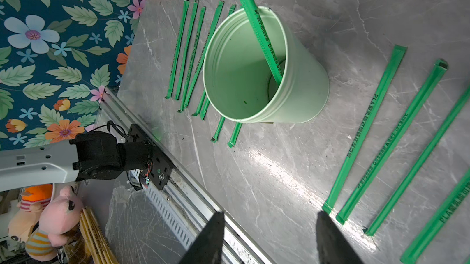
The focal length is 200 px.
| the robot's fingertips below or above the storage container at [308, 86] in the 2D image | below |
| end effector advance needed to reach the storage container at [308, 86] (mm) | 146 |
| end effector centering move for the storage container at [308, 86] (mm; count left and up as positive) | -48, 13 |
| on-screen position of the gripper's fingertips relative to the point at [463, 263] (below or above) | above |
